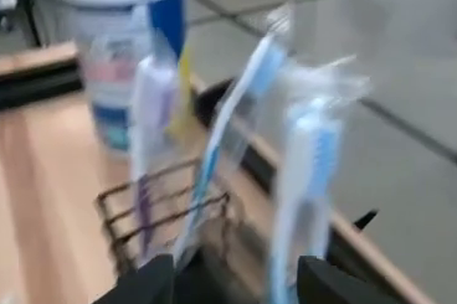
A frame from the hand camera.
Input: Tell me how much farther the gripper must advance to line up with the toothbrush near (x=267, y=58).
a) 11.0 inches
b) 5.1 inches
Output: b
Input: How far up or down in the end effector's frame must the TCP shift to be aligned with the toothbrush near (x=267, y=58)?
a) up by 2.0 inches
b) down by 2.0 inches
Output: a
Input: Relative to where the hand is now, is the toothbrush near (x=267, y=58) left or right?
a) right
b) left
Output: a
